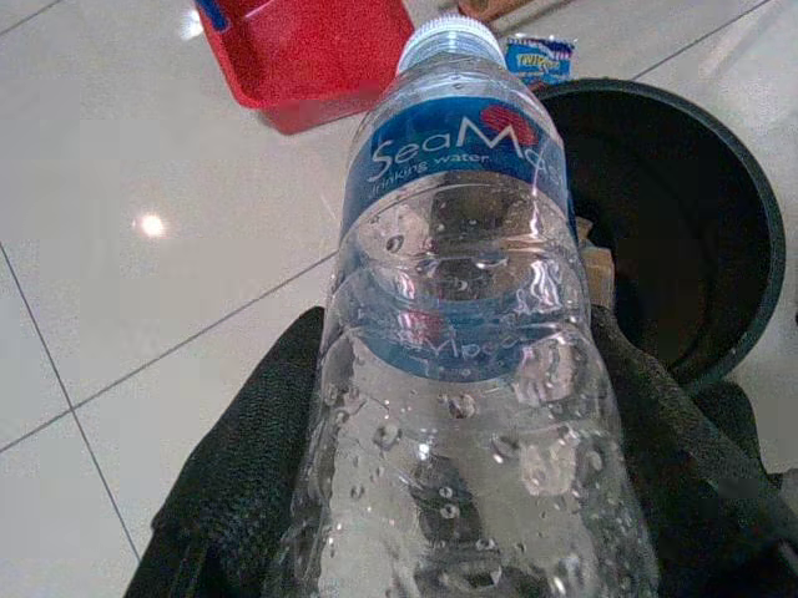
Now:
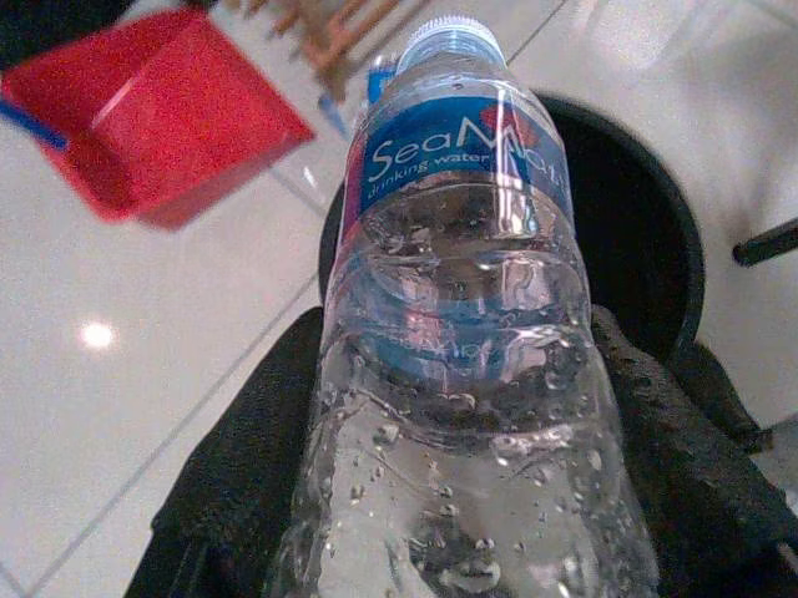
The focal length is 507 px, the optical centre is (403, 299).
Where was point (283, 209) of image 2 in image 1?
hidden
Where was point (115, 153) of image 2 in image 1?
[254, 50]
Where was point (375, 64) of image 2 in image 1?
[516, 37]
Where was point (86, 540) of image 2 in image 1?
[133, 379]
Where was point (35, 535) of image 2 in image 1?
[93, 361]
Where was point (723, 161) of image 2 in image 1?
out of view
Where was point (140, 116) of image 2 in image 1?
[286, 23]
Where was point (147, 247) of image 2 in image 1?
[258, 142]
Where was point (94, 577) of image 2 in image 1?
[131, 412]
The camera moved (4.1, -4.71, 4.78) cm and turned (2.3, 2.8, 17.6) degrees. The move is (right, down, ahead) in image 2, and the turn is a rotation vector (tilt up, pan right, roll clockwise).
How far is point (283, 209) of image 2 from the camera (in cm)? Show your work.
In image 1: hidden, so can't triangulate
Depth ≈ 64.1 cm
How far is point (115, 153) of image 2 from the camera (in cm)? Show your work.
In image 1: (254, 50)
Lens distortion: small
With the camera's turn undone = (254, 50) rotated by (-2.3, -2.8, -17.6) degrees = (164, 130)
Shift in x = 164 - 115 = 49 px
Pixels from centre = 164 - 403 = -239 px
Depth = (focal length × move right - pixels from centre × move ahead) / shift = (507 × 4.1 - (-239) × 4.78) / 49 = (2078.7 - (-1142.42)) / 49 = 3221.12 / 49 = 65.7 cm
